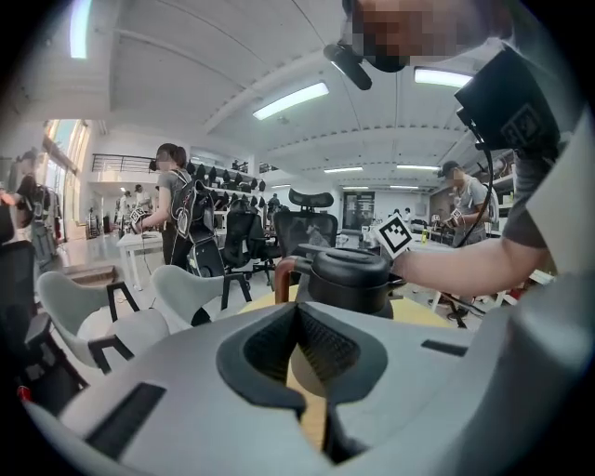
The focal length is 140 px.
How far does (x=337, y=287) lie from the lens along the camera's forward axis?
0.420 feet

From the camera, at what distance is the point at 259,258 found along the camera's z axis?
2.03 metres

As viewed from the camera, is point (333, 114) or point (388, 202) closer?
point (333, 114)

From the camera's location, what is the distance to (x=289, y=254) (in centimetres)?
97.0

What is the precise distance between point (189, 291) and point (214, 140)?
3.34 metres

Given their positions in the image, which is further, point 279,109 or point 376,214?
point 376,214

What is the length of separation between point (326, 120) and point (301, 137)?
860 millimetres

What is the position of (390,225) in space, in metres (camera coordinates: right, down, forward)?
(0.171, -0.017, 0.226)

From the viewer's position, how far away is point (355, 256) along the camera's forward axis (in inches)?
6.01

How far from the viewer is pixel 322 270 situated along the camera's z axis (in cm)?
14.5

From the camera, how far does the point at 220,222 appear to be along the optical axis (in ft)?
8.27

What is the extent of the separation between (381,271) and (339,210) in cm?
527.3

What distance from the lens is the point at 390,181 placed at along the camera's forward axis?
4.28m

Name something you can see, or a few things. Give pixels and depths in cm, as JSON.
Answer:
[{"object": "kettle", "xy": [348, 280], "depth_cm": 12.4}]

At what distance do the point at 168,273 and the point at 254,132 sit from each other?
11.219ft

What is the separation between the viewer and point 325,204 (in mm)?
1031

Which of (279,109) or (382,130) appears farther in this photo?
(382,130)

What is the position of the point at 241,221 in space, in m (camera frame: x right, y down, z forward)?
(-0.660, -0.159, 1.639)
